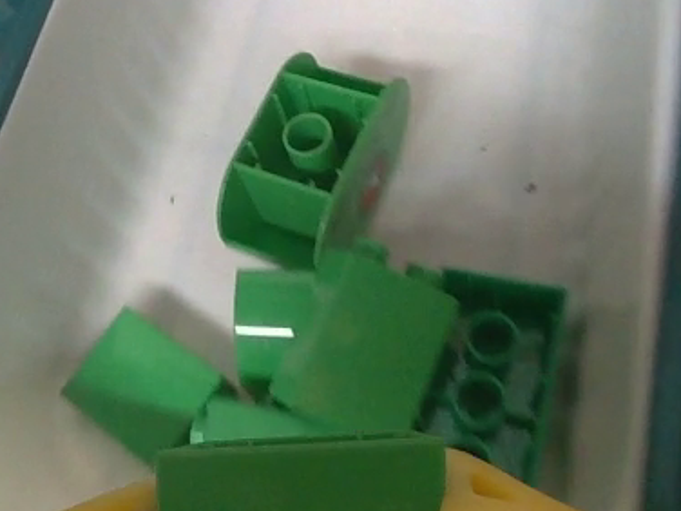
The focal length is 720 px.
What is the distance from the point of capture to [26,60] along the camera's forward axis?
0.606 feet

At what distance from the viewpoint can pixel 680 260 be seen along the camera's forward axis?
14.0cm

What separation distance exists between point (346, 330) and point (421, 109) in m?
0.097

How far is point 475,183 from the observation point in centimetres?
22.4

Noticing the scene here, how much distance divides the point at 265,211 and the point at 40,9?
0.277 feet

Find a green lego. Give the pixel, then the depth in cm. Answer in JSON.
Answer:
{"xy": [297, 504], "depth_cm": 7.2}

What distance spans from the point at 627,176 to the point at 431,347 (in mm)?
58

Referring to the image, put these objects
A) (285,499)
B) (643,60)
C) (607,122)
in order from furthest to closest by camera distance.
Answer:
(607,122) > (643,60) > (285,499)

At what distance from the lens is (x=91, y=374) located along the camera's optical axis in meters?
0.199

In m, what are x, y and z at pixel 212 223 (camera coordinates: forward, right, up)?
(0.230, -0.042, 0.010)

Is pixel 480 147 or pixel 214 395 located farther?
pixel 480 147

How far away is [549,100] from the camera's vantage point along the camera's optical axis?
0.756ft

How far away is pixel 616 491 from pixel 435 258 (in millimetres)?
99

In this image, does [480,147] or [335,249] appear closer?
[335,249]

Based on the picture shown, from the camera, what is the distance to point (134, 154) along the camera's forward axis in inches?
9.20

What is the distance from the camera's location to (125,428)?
0.192 meters

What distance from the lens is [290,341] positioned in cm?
17.6

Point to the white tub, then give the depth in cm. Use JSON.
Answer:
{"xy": [596, 24], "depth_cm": 21.9}

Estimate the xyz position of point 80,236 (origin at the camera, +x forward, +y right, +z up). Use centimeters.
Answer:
(21.2, -7.9, 0.6)
